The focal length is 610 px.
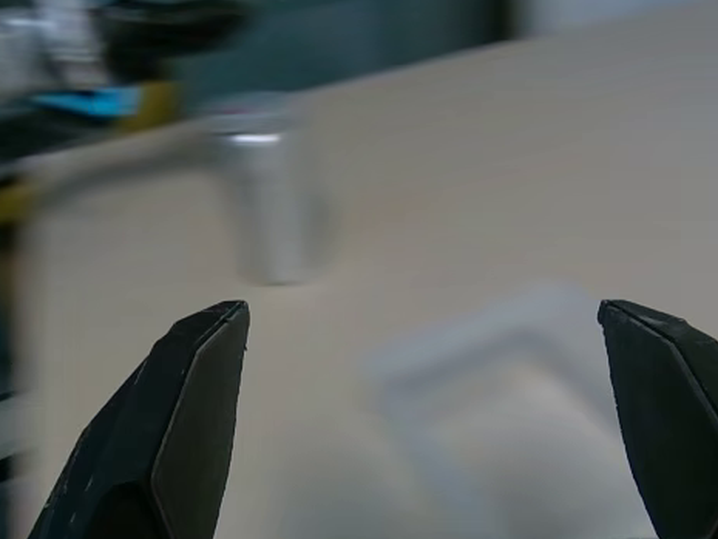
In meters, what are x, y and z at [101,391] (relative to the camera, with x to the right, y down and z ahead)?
(-0.143, 0.068, 0.338)

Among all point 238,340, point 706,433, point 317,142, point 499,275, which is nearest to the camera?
point 706,433

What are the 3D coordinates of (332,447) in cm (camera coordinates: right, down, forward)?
(-1.2, 8.1, 27.5)

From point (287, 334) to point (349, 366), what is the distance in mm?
52

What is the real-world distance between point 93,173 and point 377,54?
3.260 feet

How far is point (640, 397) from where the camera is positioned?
105 millimetres

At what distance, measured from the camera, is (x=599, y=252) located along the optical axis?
0.380m

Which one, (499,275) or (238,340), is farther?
(499,275)

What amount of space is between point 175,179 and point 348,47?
0.973 metres

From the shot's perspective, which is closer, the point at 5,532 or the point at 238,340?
the point at 238,340

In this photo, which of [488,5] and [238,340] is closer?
[238,340]

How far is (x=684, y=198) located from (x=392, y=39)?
3.930 feet

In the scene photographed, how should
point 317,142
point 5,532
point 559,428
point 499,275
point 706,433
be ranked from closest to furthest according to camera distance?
1. point 706,433
2. point 559,428
3. point 499,275
4. point 317,142
5. point 5,532

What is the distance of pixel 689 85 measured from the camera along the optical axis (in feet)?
2.068

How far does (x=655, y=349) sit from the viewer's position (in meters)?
0.101

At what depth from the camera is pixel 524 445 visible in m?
0.256

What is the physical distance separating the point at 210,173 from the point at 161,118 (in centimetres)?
20.4

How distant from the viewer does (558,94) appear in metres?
0.667

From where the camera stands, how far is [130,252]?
487mm

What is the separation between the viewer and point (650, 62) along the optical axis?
2.385 ft

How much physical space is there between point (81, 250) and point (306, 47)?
3.492 feet

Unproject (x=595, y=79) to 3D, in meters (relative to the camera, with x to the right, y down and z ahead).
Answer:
(0.272, -0.219, 0.698)

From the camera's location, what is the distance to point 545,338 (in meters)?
0.314
